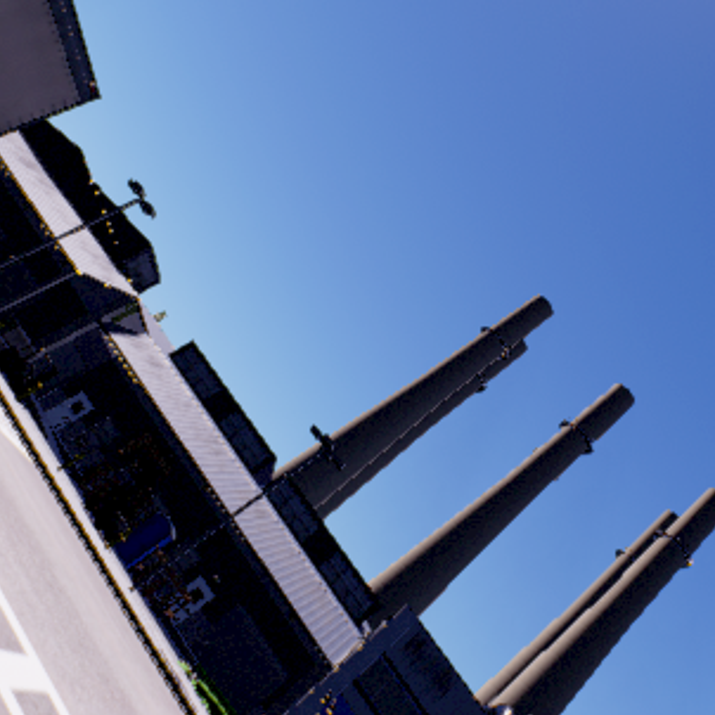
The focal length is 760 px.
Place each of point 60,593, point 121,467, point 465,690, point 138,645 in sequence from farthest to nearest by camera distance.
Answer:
1. point 121,467
2. point 465,690
3. point 138,645
4. point 60,593

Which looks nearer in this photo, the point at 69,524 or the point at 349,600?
the point at 69,524

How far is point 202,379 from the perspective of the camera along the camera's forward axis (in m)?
57.4

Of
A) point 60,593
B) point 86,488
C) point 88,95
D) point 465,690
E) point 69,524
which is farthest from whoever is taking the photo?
point 86,488

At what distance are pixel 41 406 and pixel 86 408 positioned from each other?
2.68m

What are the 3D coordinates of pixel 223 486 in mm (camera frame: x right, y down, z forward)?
(-7342, 6876, 46911)

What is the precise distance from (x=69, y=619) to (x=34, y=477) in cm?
1167

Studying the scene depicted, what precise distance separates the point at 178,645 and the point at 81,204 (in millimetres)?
27462

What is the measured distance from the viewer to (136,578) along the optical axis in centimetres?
4377

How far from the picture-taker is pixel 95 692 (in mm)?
15328

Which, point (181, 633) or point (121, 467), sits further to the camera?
point (121, 467)

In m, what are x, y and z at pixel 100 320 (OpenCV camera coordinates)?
(-15.20, -2.79, 48.53)

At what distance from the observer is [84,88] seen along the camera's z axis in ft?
28.1

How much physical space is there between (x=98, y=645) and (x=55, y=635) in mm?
4458

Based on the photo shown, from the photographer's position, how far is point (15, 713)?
9807 mm

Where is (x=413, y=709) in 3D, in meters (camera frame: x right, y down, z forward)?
(3.16, 17.01, 41.02)

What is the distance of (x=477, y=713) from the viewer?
41042 millimetres

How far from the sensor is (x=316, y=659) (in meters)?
48.3

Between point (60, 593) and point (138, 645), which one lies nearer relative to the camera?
point (60, 593)

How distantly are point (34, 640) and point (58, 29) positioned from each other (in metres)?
9.30

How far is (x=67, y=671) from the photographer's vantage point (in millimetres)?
14020

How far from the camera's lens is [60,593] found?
18245 mm

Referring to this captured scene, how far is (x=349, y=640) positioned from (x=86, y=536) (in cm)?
2144
